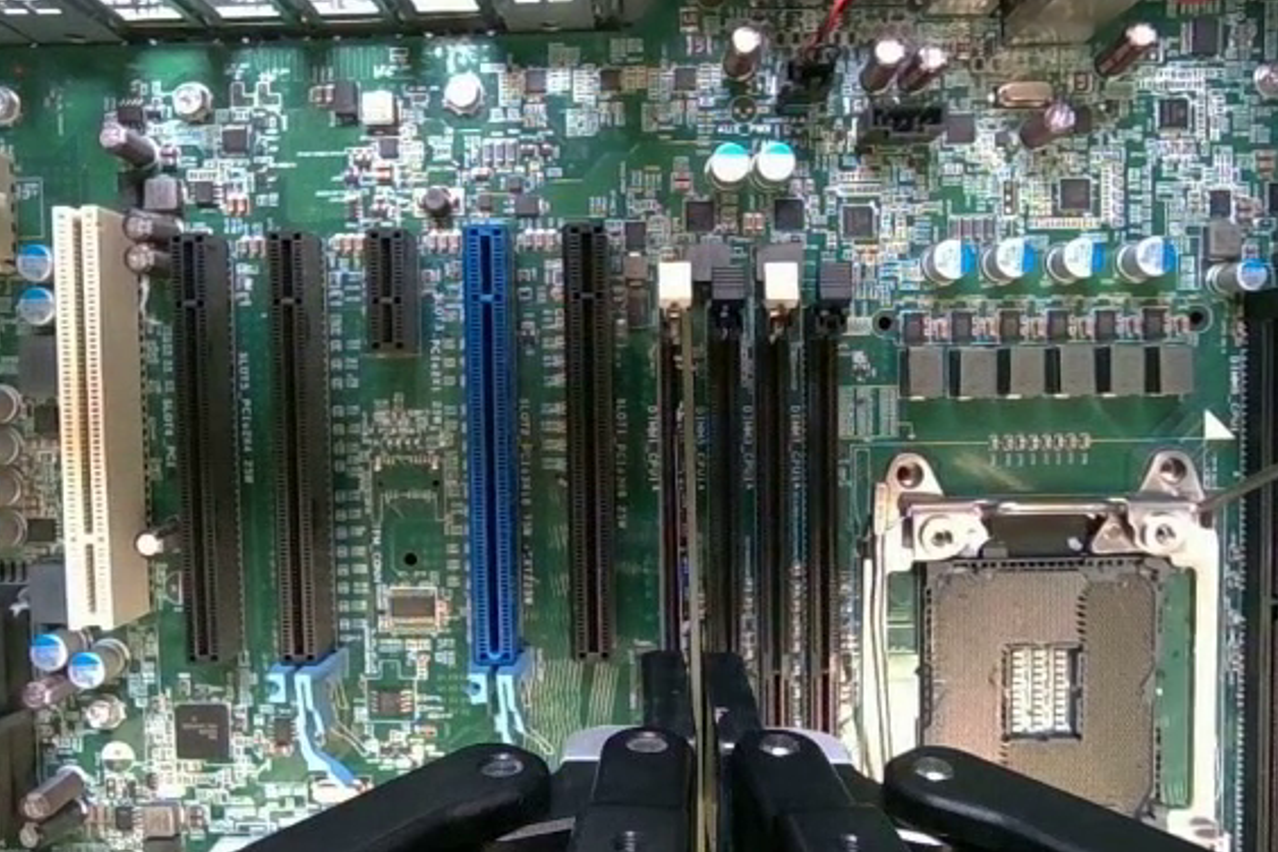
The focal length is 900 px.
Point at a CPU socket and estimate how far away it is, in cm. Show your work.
Location: (1045, 667)
Edges: (863, 652), (1221, 648)
Span in the image = √((1221 - 863)² + (652 - 648)²) = 358 px
Physical span ≈ 7.8 cm
Distance from the camera = focal length × physical span / span in the image = 900 × 7.8 / 358 = 19.6 cm
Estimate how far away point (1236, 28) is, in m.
0.187
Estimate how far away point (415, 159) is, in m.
0.191
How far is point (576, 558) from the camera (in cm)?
18.9
